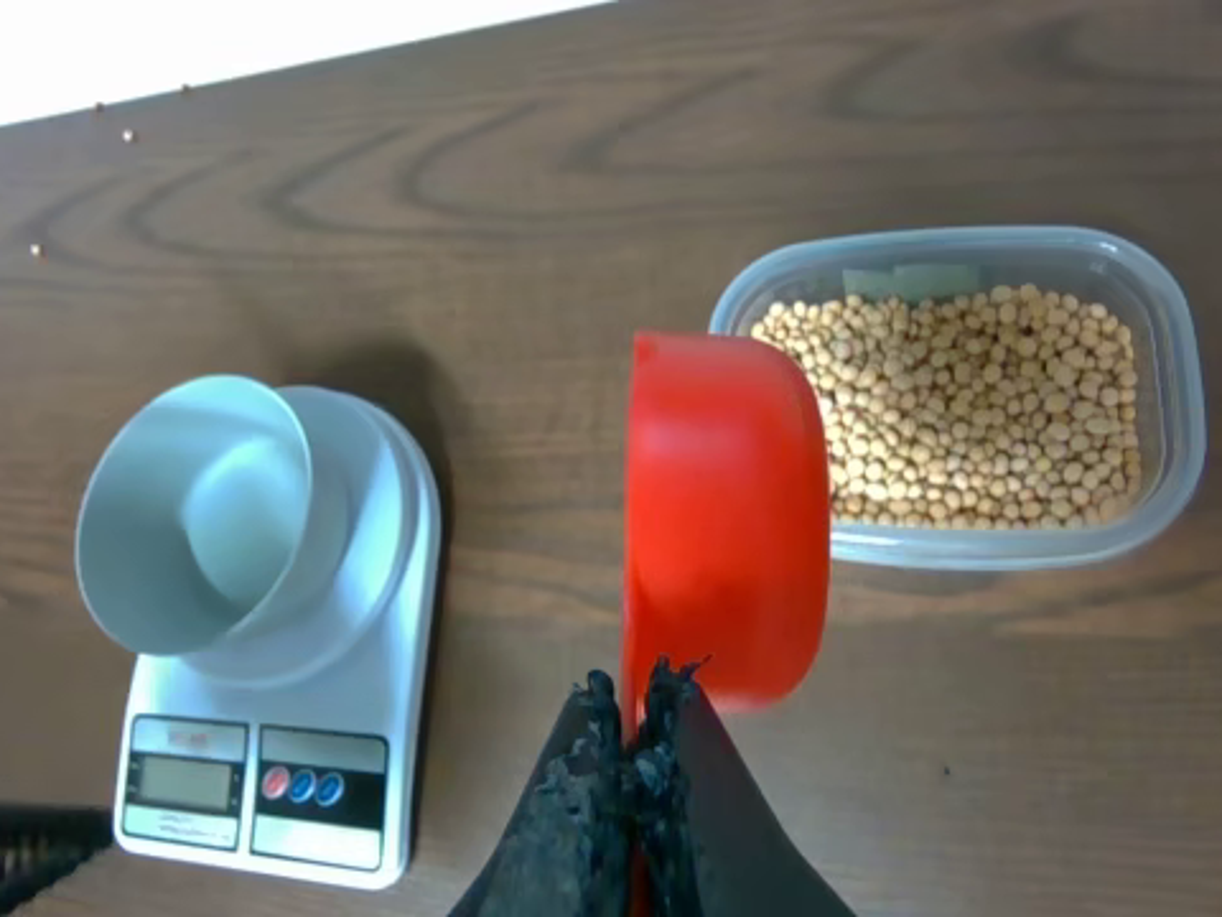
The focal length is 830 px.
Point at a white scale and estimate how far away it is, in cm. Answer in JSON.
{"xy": [271, 742], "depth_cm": 37.1}
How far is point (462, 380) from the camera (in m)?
0.42
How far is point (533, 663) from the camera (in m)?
0.37
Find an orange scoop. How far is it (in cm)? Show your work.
Pixel: (729, 447)
Edges: (628, 532), (829, 537)
Apparent size = √((829 − 628)² + (537 − 532)²) = 201 px
True size ≈ 2.7 cm
Depth = focal length × true size ÷ apparent size = 830 × 2.7 ÷ 201 = 11.1 cm
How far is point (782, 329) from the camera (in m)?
0.33
